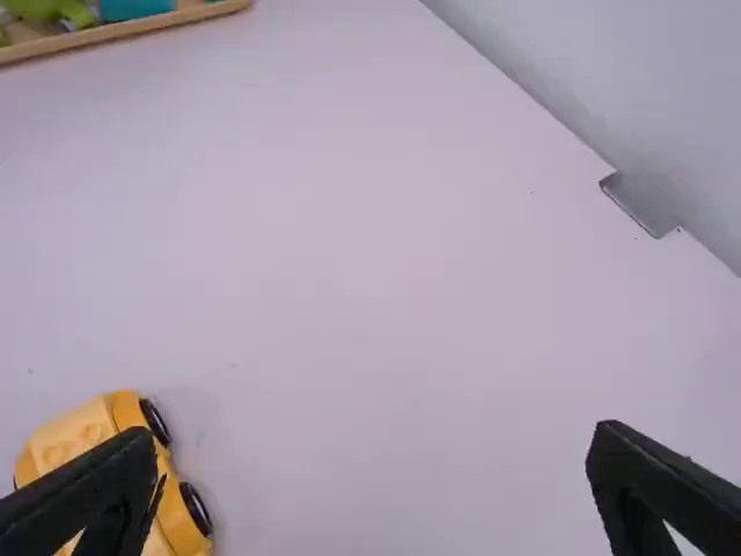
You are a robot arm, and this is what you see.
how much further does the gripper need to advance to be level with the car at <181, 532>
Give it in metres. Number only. 0.057
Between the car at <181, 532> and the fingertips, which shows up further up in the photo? the fingertips
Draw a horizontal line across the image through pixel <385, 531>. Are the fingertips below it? no
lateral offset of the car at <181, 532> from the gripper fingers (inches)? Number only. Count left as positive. +3.3
